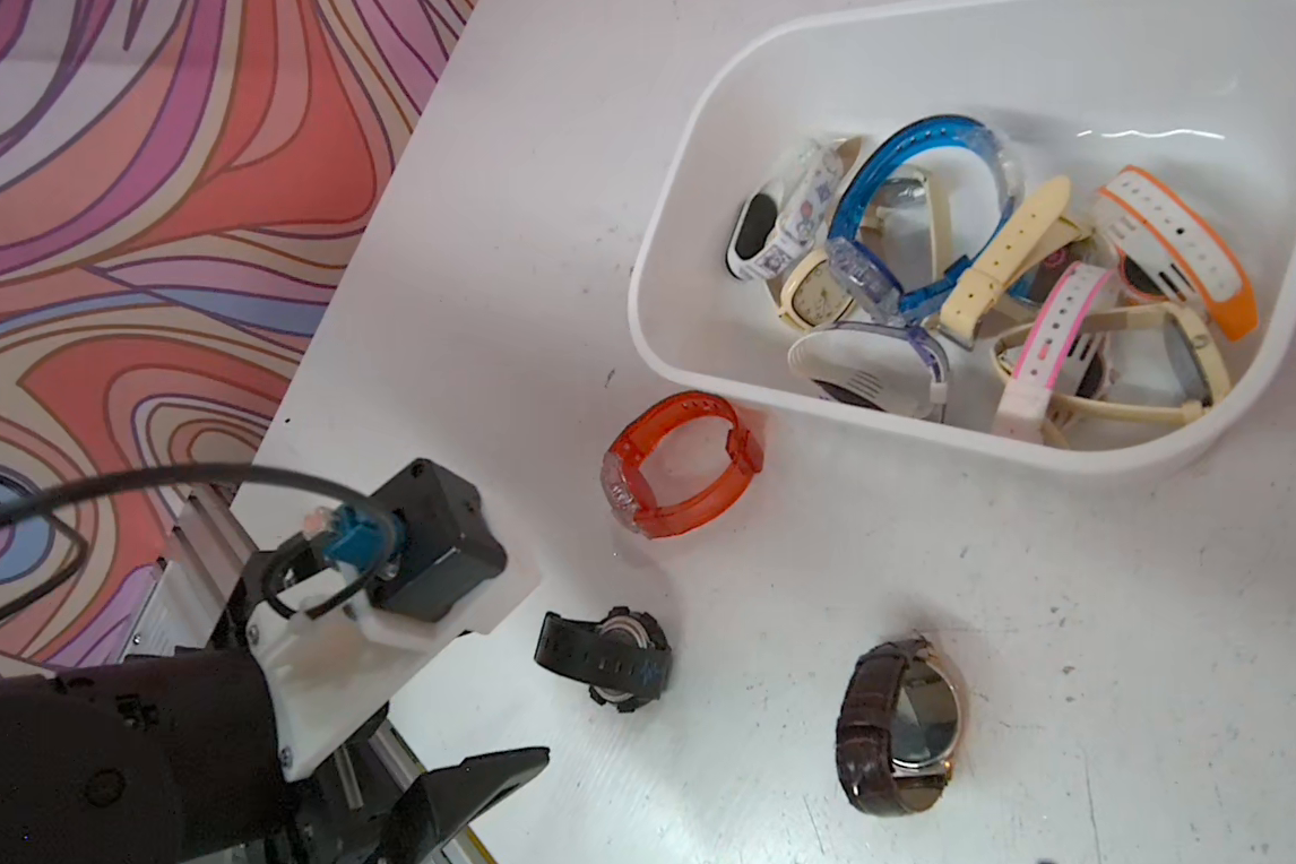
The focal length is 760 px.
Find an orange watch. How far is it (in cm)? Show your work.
Pixel: (641, 511)
Edge pixels: (643, 413), (713, 519)
Apparent size = sqrt((713 - 643)^2 + (519 - 413)^2) = 127 px
Physical size: about 6.4 cm
Distance from the camera = focal length * physical size / apparent size = 760 * 6.4 / 127 = 38.3 cm
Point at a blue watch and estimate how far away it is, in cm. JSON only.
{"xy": [897, 304], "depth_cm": 31.6}
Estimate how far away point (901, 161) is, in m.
0.327
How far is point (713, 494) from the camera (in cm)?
36.6
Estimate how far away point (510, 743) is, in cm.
40.7
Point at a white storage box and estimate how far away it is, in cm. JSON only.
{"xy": [1191, 74], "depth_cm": 27.8}
